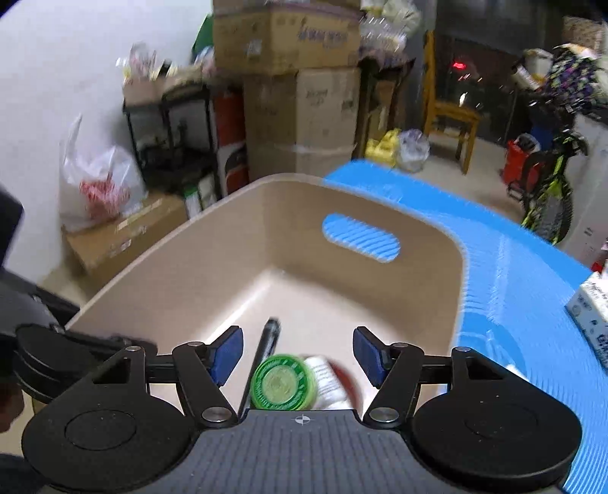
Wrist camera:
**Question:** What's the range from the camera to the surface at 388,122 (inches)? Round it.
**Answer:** Approximately 59 in.

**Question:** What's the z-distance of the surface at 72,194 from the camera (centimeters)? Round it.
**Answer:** Approximately 66 cm.

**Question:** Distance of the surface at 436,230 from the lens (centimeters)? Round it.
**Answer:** Approximately 22 cm.

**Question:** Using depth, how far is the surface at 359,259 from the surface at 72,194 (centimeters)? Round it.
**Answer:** Approximately 92 cm.

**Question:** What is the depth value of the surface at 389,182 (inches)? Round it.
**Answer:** Approximately 21 in.

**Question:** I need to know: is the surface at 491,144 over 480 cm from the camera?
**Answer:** No.

